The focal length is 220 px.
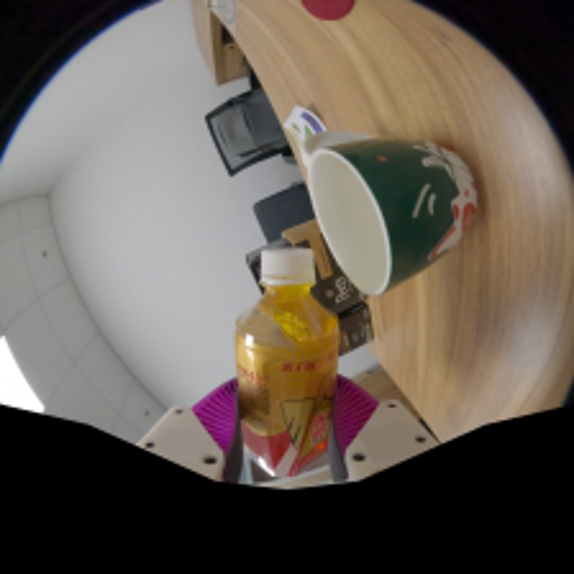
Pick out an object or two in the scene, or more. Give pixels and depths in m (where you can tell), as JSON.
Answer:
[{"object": "light wooden tabletop", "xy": [360, 78]}, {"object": "small clear plastic bottle", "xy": [288, 360]}, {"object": "white handle", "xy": [334, 139]}, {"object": "dark green mug", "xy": [406, 211], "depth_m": 0.078}, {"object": "white screw cap", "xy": [285, 267], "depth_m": 0.104}]

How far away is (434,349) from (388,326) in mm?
124

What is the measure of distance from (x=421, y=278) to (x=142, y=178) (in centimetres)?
157.7

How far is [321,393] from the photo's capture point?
0.10 meters

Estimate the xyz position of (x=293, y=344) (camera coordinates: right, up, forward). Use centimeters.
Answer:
(0.2, -2.5, 9.5)

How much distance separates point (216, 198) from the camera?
4.186ft

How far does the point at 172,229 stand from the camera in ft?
4.17

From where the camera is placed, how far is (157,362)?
5.074 ft

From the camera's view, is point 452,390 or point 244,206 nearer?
point 452,390

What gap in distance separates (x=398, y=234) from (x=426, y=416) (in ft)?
1.28

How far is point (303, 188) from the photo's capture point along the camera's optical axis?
3.841 ft

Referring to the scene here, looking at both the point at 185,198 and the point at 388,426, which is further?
the point at 185,198

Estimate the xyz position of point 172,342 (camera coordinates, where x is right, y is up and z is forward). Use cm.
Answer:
(-88.6, -43.2, 151.9)

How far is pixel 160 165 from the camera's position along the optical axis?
3.625ft

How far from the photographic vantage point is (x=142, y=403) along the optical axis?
1.58 metres

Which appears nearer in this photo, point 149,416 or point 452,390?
point 452,390

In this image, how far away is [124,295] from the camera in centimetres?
131.9

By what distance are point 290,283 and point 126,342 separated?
192.8 centimetres
